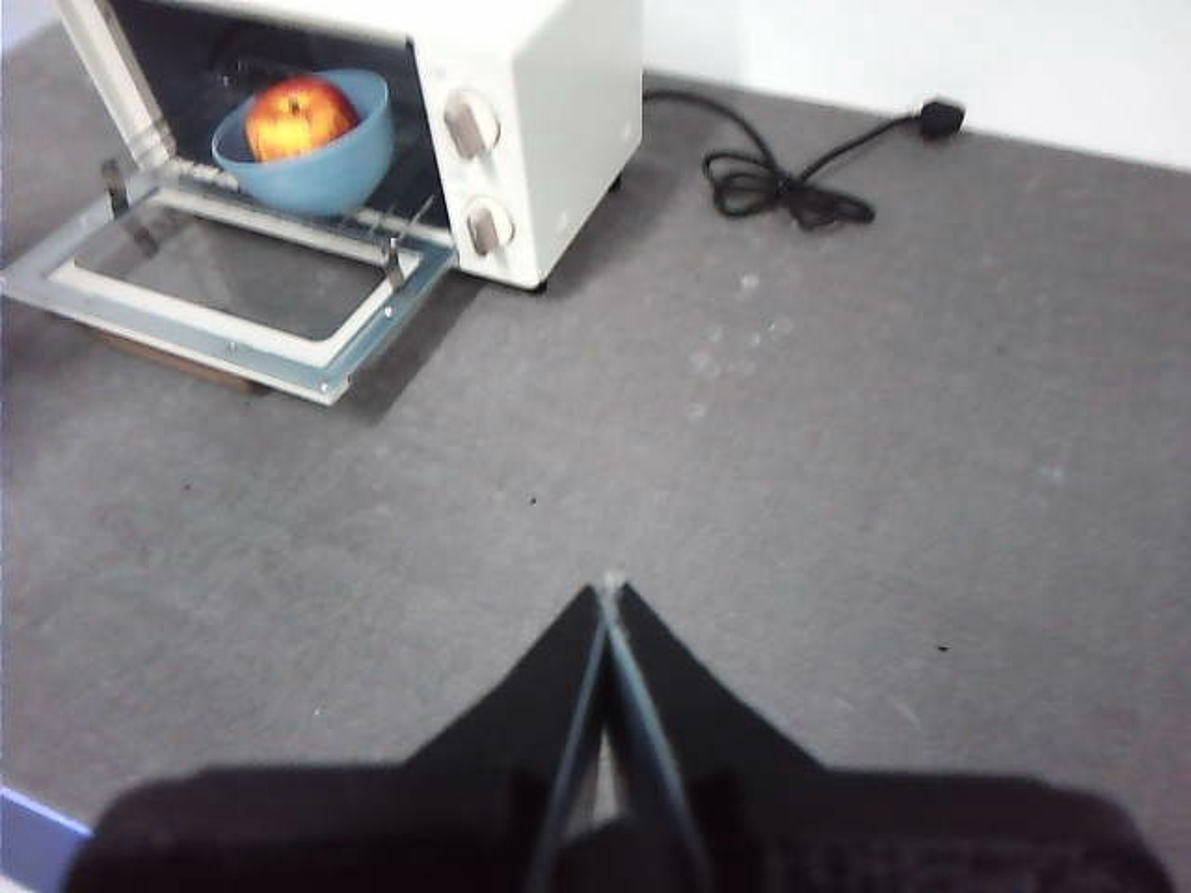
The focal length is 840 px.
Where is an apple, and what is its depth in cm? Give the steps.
Location: (300, 116)
Edge pixels: (247, 138), (343, 95)
Size in the image = sqrt((343 - 247)^2 + (138 - 95)^2) = 105 px
Physical size: about 6.7 cm
Depth = focal length * physical size / size in the image = 840 * 6.7 / 105 = 53.6 cm
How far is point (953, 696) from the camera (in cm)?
44.1
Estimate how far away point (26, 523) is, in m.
0.515
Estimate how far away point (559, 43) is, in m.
0.514
